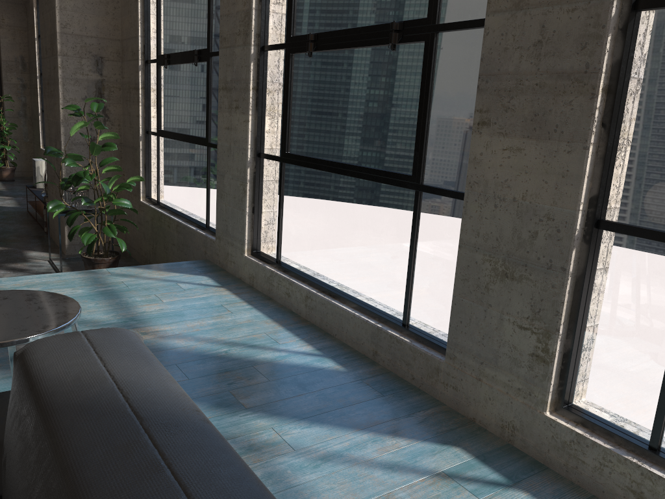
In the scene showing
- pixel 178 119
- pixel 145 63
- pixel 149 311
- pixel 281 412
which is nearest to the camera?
pixel 281 412

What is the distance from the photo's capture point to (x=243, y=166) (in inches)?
141

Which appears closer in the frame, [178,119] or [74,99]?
[178,119]

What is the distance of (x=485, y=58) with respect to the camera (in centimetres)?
198

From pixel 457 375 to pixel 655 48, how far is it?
128 centimetres

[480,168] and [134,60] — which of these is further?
[134,60]

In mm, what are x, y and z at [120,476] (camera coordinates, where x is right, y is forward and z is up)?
(-229, 621, -245)

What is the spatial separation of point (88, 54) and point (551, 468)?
5337 millimetres

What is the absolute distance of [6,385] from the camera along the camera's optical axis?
2188 mm

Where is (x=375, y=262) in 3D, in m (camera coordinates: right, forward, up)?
(0.20, 2.68, -0.06)

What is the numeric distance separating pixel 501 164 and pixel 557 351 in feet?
2.11

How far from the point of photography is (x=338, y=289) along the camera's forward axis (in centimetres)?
296

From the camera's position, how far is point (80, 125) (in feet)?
14.6

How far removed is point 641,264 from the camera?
166 centimetres

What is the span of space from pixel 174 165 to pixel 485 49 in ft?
11.1

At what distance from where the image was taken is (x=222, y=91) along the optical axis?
3.76 metres

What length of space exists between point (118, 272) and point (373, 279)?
1.87 metres

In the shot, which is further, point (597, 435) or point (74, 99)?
point (74, 99)

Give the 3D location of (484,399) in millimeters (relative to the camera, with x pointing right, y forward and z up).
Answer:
(554, 2102, -549)

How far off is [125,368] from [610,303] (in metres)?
1.45

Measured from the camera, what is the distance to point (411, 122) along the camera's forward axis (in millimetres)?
2412

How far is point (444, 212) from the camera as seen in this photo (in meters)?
2.29

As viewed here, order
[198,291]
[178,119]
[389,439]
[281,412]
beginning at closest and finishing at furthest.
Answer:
1. [389,439]
2. [281,412]
3. [198,291]
4. [178,119]
